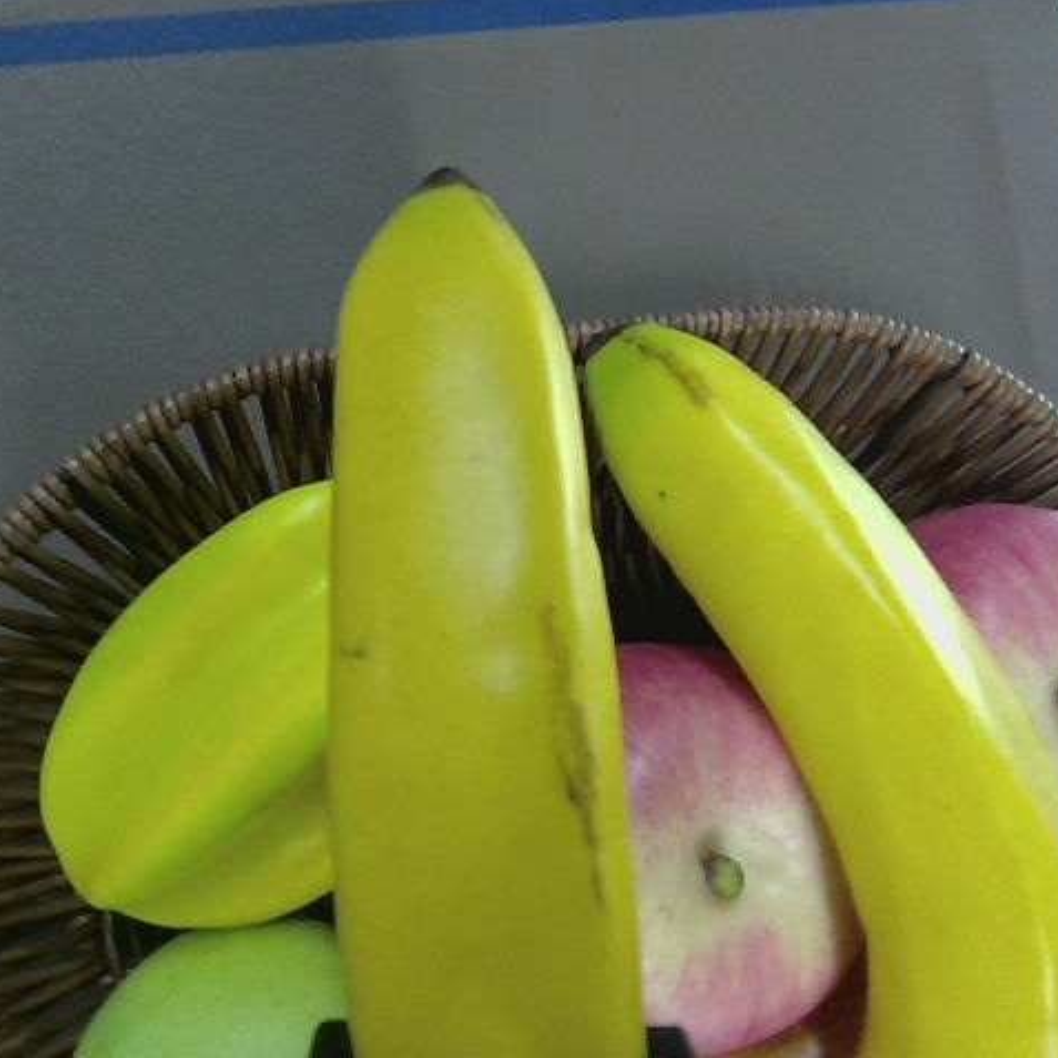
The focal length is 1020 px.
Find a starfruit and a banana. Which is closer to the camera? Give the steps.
Starfruit: at (180, 764), depth ~ 18.8 cm
Banana: at (486, 914), depth ~ 11.7 cm
Comparison: 11.7 < 18.8
Answer: banana
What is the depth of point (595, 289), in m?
0.28
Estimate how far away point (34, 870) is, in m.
0.23
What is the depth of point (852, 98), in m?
0.29
